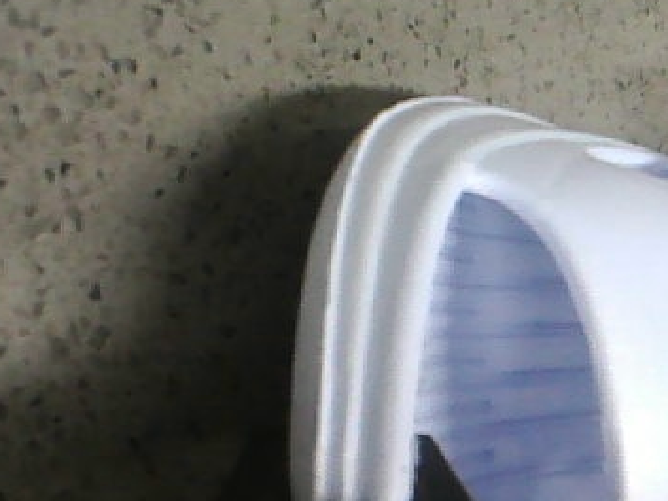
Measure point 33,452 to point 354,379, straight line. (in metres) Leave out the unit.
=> 0.043
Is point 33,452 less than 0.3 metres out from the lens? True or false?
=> true
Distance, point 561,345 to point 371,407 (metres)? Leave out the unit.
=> 0.065
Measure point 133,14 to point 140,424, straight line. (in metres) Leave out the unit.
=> 0.057
